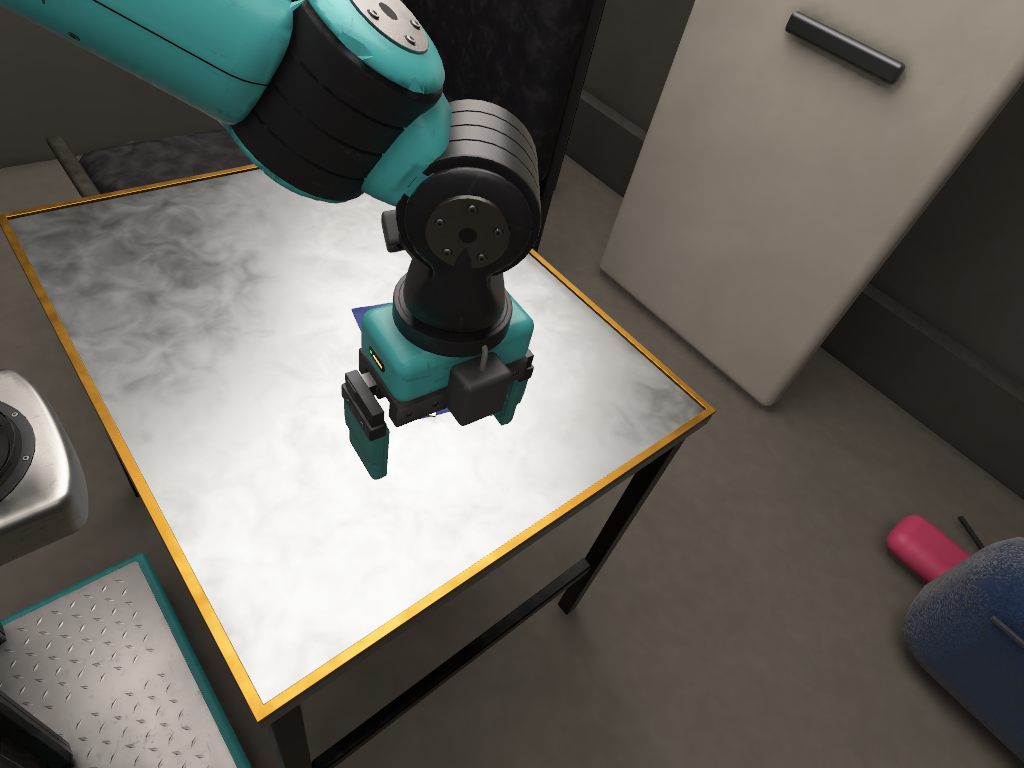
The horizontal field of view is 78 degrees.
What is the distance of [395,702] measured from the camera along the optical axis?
1.10m

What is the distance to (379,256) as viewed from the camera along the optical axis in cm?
111.3

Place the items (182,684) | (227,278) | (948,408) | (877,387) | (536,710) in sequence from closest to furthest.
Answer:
1. (227,278)
2. (182,684)
3. (536,710)
4. (948,408)
5. (877,387)

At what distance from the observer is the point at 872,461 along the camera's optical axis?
211.8cm

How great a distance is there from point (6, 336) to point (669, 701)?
2.01 meters

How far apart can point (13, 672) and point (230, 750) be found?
419 millimetres

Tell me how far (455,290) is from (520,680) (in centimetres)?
133.4

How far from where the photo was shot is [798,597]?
172.1 cm

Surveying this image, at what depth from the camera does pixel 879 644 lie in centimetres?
167.3

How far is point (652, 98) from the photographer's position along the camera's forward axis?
272.5 centimetres

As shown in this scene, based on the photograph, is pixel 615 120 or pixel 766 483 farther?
pixel 615 120

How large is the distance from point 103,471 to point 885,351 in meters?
2.49

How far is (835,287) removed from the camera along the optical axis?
1818 millimetres

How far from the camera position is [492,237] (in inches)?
11.59

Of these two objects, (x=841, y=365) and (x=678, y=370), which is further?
(x=841, y=365)

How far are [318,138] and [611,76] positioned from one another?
2926 mm

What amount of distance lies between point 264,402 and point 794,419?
6.087 ft

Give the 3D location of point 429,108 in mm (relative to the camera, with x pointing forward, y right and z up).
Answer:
(271, -35, 117)

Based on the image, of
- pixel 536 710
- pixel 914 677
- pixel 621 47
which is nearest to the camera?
pixel 536 710

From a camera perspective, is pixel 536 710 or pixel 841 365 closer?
pixel 536 710

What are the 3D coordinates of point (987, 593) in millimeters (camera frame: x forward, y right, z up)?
(1410, 1053, -464)

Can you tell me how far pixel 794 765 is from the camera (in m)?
1.43

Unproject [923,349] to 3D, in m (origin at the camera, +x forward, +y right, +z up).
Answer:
(2.193, 1.417, 0.119)
